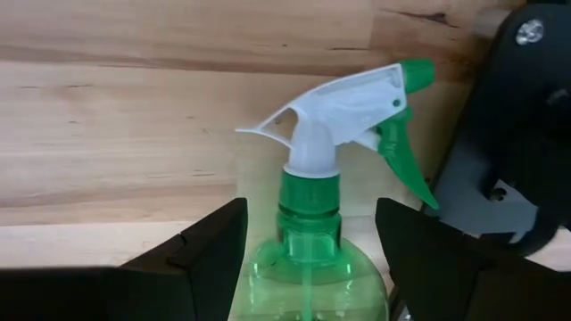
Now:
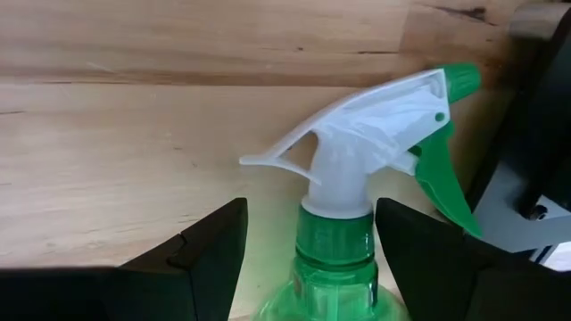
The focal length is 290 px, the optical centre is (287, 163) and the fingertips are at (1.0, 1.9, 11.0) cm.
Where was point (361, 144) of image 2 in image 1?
[330, 122]
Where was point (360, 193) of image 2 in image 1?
[330, 159]
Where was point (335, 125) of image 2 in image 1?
[308, 105]
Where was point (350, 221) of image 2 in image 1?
[320, 180]
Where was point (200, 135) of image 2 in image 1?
[209, 109]
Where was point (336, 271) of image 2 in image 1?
[310, 219]
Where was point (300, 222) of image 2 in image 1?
[282, 182]
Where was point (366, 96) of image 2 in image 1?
[333, 84]
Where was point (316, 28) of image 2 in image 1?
[297, 30]
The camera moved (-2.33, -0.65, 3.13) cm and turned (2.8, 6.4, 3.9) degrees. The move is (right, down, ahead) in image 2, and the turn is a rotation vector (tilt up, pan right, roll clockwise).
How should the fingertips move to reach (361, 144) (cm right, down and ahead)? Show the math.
Match in image 1: (330, 122)
Lens distortion: small
Without the rotation = (330, 122) rotated by (-2.8, -6.4, -3.9) degrees = (295, 135)
Shift in x = 295 - 361 = -66 px
Pixels from centre = 295 - 287 = 8 px
Depth = (focal length · move right - pixels from centre · move ahead) / shift = (290 · (-2.33) - 8 · 3.13) / (-66) = (-675.7 - 25.04) / (-66) = -700.74 / (-66) = 10.6 cm
Right of the camera = (x - centre x) · depth / focal length = (361 - 287) · 10.6 / 290 = 2.7 cm
Down from the camera = (y - centre y) · depth / focal length = (144 - 163) · 10.6 / 290 = -0.7 cm
Offset = (right, down, depth) - fingertips = (2.7, -0.7, 10.6) - (1.0, 1.9, 11.0) = (1.7, -2.6, -0.4) cm
Is that point where the fingertips would close? no
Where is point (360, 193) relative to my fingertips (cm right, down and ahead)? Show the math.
Match in image 1: (330, 159)
Lens distortion: small
Without the rotation = (330, 159) rotated by (-2.8, -6.4, -3.9) degrees = (297, 171)
Shift in x = 297 - 360 = -63 px
Pixels from centre = 297 - 287 = 10 px
Depth = (focal length · move right - pixels from centre · move ahead) / shift = (290 · (-2.33) - 10 · 3.13) / (-63) = (-675.7 - 31.3) / (-63) = -707 / (-63) = 11.2 cm
Right of the camera = (x - centre x) · depth / focal length = (360 - 287) · 11.2 / 290 = 2.8 cm
Down from the camera = (y - centre y) · depth / focal length = (193 - 163) · 11.2 / 290 = 1.2 cm
Offset = (right, down, depth) - fingertips = (2.8, 1.2, 11.2) - (1.0, 1.9, 11.0) = (1.8, -0.7, 0.2) cm
Is that point where the fingertips would close? yes
